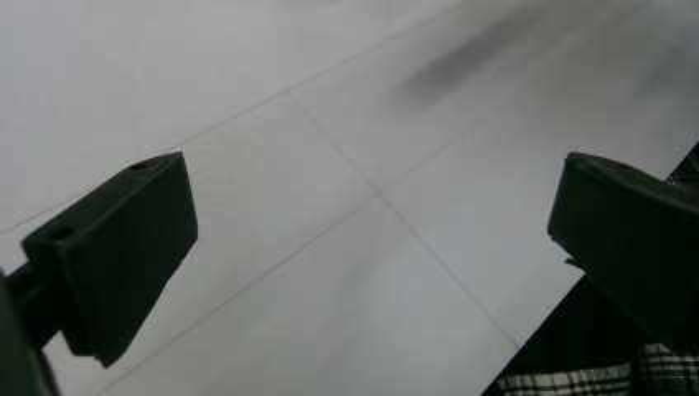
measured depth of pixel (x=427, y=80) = 0.252 meters
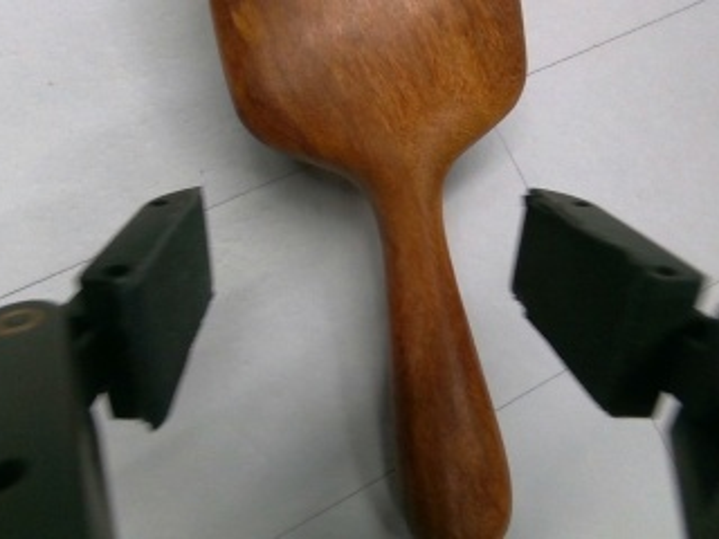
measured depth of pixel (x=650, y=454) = 0.156 meters
